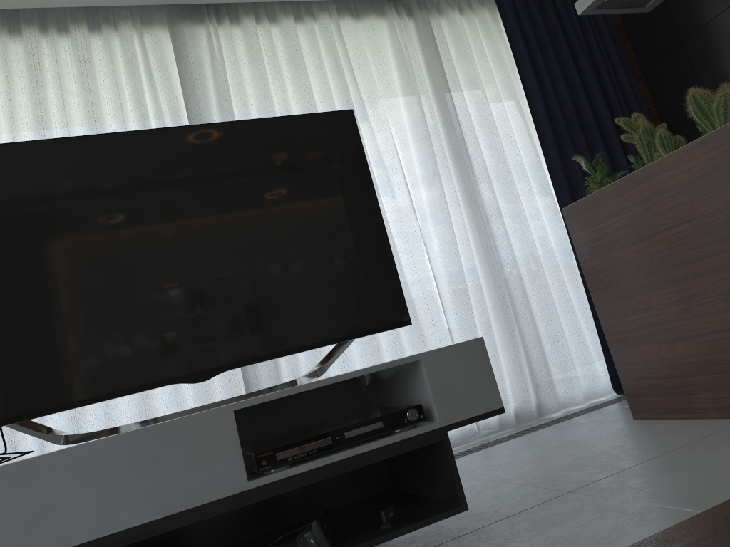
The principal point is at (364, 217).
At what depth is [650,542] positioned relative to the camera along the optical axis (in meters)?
0.44

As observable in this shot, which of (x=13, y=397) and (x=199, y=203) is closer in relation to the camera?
(x=13, y=397)

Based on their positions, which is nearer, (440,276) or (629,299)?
(629,299)

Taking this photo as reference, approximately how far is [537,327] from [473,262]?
1.73 feet

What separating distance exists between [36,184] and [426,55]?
2.71 metres

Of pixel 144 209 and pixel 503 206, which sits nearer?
pixel 144 209

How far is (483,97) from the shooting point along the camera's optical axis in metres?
3.84

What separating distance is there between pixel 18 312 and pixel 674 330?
2232mm

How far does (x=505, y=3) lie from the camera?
4.08m

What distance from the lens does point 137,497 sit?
131 centimetres

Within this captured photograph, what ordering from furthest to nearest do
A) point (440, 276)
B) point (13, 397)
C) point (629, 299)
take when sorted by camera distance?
point (440, 276)
point (629, 299)
point (13, 397)

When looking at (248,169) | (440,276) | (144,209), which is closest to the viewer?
(144,209)

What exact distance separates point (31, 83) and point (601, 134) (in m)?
3.31

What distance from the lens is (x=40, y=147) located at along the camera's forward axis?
166cm

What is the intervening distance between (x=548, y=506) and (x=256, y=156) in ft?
4.30

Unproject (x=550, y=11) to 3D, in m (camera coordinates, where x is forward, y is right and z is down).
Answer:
(4.20, 1.24, -1.38)

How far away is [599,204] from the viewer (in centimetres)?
269

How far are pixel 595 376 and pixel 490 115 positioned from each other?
1.63 m

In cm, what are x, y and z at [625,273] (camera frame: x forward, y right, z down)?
(261, 108, 23)

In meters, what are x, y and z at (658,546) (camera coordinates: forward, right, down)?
(0.43, 0.20, 0.23)

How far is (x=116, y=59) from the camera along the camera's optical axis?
10.6 feet

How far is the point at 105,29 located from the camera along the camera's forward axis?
10.6 feet

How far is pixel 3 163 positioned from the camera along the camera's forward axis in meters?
1.62
